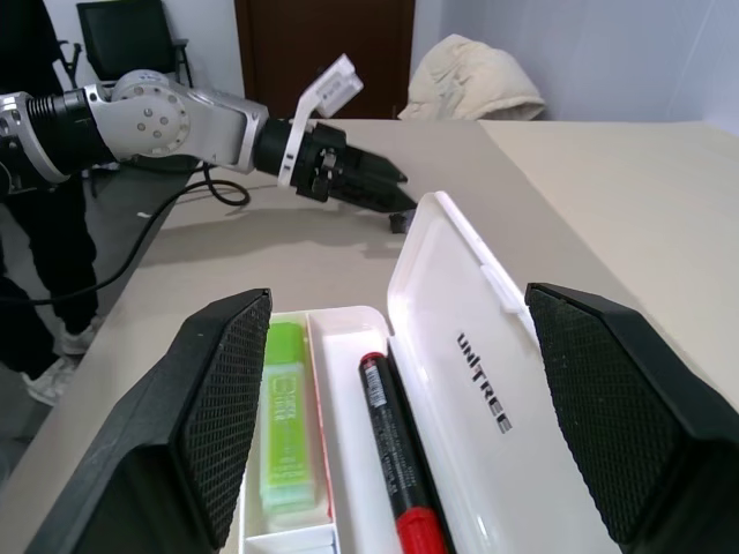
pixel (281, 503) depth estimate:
20 centimetres
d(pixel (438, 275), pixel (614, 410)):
17 centimetres
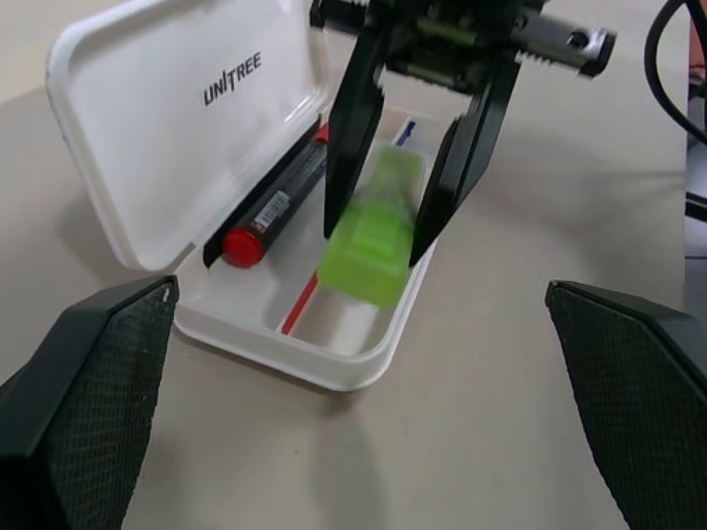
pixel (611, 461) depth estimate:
8 centimetres
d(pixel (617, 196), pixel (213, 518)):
27 centimetres
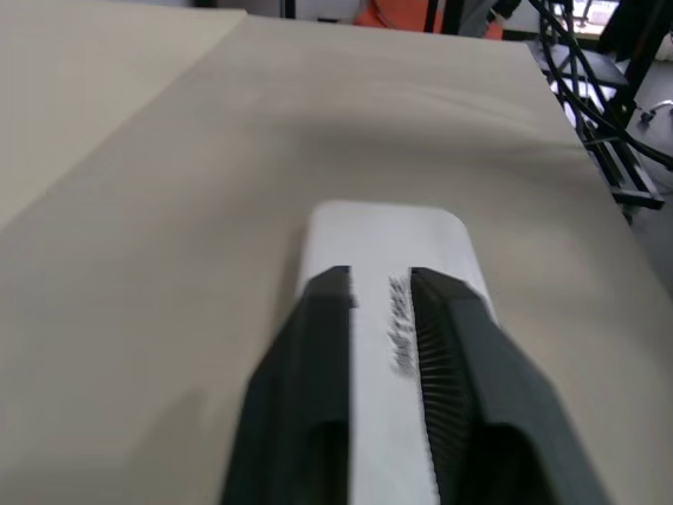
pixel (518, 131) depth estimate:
38 centimetres
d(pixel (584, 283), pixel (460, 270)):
9 centimetres
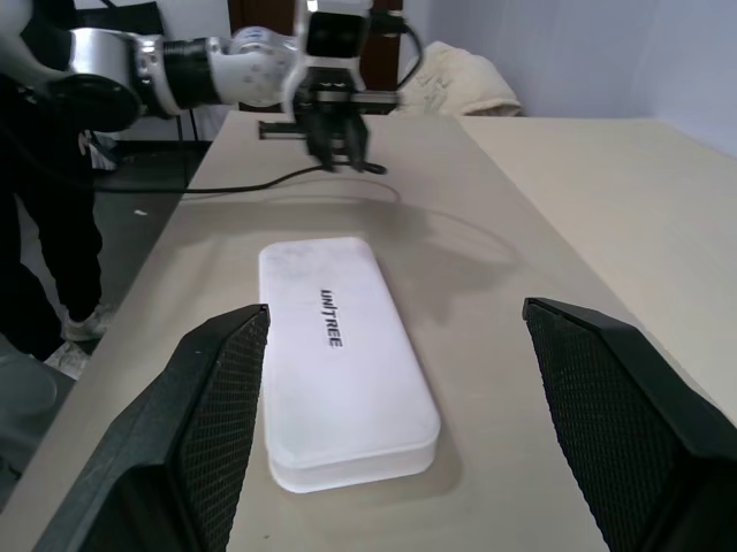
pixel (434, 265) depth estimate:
39 centimetres
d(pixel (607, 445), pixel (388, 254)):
33 centimetres
